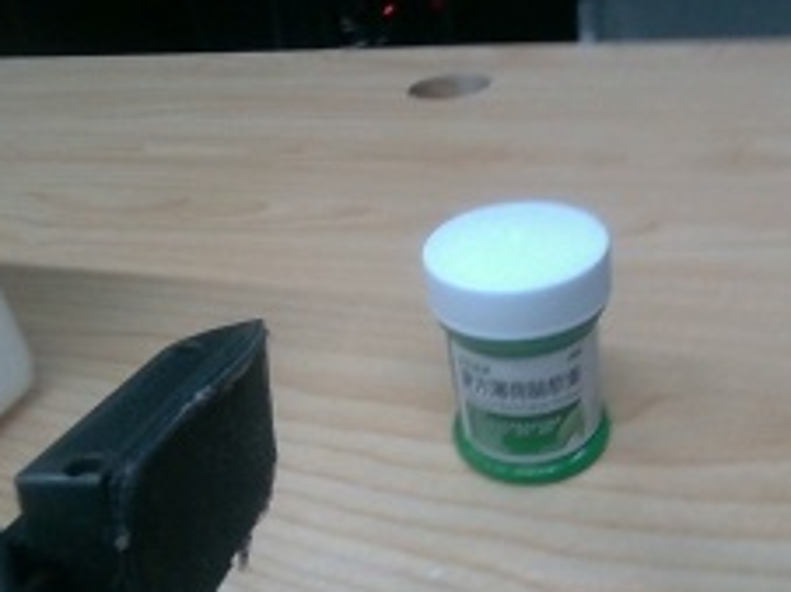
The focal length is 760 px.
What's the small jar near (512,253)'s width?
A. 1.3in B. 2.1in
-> A
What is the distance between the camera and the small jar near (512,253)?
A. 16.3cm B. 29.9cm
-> A
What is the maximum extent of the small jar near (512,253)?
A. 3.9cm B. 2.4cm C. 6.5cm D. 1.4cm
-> C
